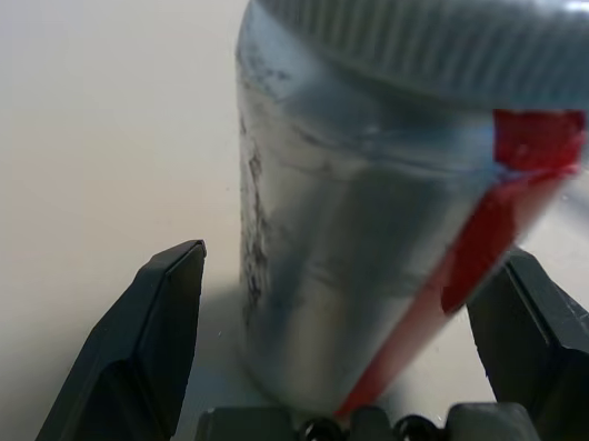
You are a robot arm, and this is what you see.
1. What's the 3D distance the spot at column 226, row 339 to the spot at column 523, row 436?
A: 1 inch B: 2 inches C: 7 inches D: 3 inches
D
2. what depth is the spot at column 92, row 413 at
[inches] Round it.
3 inches.
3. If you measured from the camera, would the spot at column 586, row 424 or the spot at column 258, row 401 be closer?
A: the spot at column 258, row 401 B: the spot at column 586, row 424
B
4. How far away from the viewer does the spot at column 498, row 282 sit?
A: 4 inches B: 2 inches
A
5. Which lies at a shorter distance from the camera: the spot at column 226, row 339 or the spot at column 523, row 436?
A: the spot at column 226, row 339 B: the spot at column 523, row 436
B
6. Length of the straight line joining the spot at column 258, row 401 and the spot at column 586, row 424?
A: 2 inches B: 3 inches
B
